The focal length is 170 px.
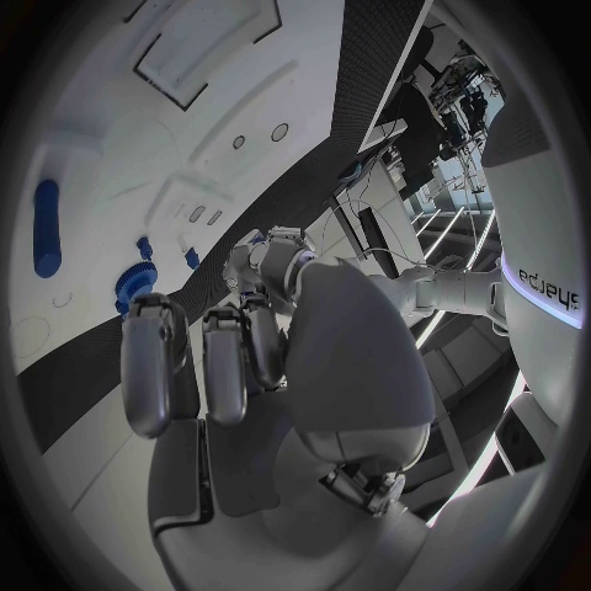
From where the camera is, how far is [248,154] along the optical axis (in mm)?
152

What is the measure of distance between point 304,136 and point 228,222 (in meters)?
0.160

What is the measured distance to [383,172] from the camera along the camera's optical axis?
47.45 inches

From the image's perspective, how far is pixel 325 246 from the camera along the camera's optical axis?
5.051ft

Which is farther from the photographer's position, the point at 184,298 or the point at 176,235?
the point at 184,298

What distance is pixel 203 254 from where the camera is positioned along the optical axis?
285mm

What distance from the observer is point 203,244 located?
0.255 metres

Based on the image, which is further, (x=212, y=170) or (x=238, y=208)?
(x=238, y=208)

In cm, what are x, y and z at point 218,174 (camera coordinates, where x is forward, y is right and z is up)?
(14.8, -7.6, 10.2)

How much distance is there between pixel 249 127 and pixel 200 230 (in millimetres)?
139

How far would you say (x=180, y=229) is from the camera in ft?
0.568

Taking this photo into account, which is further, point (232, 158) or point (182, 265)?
point (182, 265)

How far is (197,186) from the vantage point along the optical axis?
0.140m

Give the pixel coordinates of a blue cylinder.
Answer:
(48, 229)

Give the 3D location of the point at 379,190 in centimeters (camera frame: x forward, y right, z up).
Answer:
(127.1, 79.7, 76.2)

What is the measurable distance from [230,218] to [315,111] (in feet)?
0.586

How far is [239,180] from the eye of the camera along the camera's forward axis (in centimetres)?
18.3

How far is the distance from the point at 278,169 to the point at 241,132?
11.3 cm
